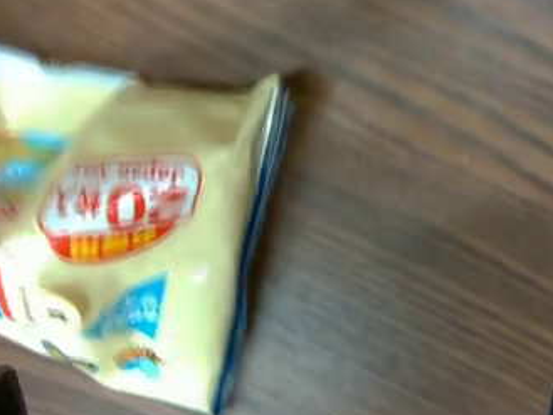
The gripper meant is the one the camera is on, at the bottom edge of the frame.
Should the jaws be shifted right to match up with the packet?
No

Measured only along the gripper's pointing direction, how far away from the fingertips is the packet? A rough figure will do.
8 cm

